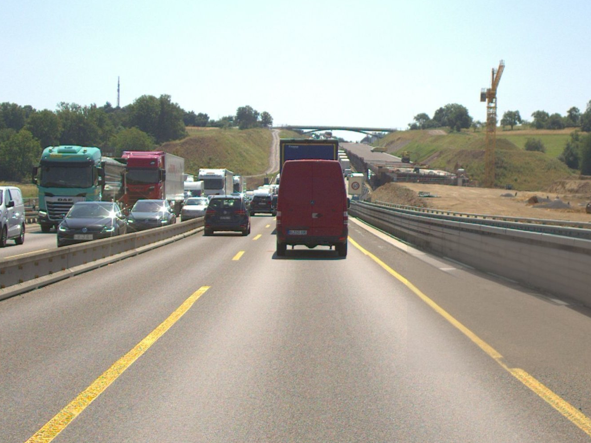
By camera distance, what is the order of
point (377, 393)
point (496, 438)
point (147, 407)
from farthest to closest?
point (377, 393), point (147, 407), point (496, 438)

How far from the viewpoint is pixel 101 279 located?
92.1ft

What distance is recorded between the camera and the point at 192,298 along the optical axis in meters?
23.4

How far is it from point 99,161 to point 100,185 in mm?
1049

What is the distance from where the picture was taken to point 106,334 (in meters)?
17.4

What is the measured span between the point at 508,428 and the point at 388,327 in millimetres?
8070

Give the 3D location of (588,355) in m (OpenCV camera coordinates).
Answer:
(2.97, 1.35, 15.49)

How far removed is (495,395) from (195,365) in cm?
315

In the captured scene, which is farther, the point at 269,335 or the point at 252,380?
the point at 269,335

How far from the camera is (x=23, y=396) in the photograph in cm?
1171

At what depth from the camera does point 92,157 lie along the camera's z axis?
65088 mm

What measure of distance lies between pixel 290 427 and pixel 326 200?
30.1m

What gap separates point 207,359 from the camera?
14736 mm

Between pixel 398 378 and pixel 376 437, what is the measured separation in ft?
10.9

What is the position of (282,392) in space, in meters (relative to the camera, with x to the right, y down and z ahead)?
(-0.11, 1.38, 12.42)

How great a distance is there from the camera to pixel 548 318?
2023cm

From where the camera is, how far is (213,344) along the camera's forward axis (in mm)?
16248

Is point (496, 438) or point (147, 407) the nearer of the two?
point (496, 438)

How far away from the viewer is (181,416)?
430 inches

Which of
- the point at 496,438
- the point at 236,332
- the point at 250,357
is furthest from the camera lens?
the point at 236,332

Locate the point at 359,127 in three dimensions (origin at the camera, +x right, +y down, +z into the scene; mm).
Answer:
(2687, -3899, 63888)

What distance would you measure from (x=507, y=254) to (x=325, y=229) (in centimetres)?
1221

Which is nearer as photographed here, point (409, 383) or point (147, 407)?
point (147, 407)
